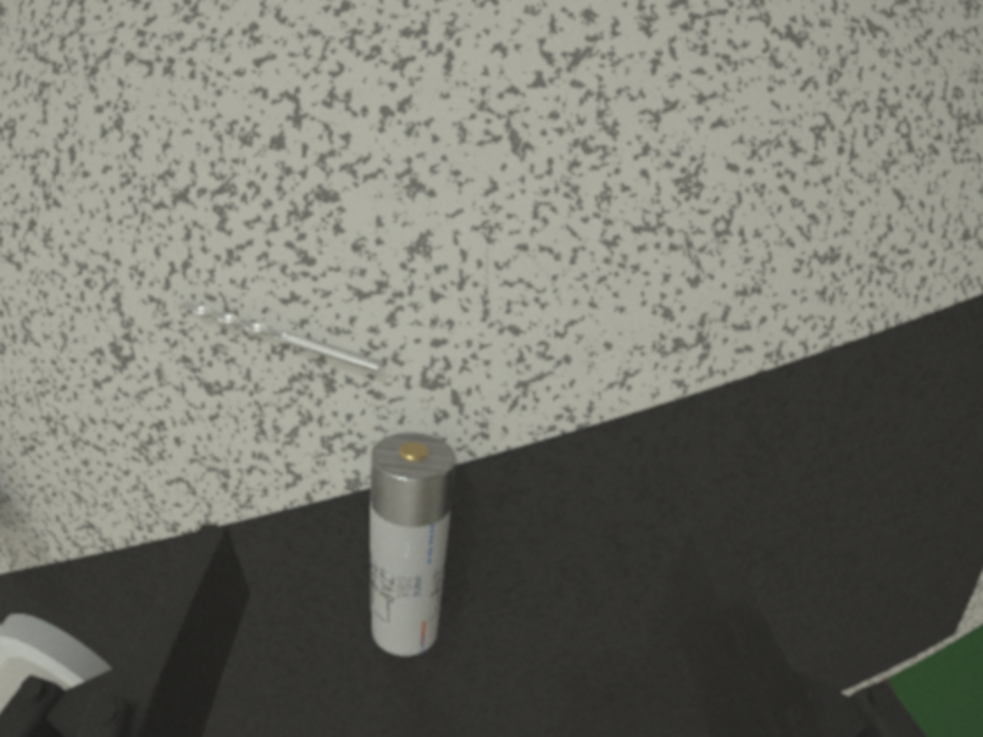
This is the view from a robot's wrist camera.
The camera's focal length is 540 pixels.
Q1. I need to center on the battery. Shift left or right?
A1. The lateral correction needed for the battery is to the left.

Q2. Left or right of the gripper: the drill bit?
A2. To reach the drill bit, the hand has to go left.

Q3. How far ahead, along the approach direction, is the drill bit from the gripper fingers?
A3. Ignoring sideways offset, the drill bit is ahead of the fingertips along the tool axis by 0.05 m.

Q4. Project the fingertip-to-surface at 343,416 vector onto the approach axis: how long is it?
A4. Along where the gripper points, the separation between its tips and the surface at 343,416 is 0.05 m.

Q5. Could you tell me how far to the left or right the surface at 343,416 is from the fingers?
A5. Centering the tool tip on the surface at 343,416 calls for a sideways translation of 0.03 m left.

